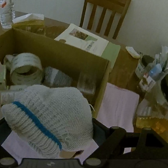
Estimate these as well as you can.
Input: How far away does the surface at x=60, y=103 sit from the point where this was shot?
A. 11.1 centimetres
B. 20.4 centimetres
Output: A.
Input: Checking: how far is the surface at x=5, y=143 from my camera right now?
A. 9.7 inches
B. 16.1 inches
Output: A.
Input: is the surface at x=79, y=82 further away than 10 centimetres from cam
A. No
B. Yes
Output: B.
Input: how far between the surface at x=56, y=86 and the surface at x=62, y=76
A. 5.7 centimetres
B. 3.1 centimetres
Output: B.
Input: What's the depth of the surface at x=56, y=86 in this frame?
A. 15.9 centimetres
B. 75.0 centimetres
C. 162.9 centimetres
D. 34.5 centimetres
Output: D.
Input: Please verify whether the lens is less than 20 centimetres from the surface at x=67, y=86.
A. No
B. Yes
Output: A.
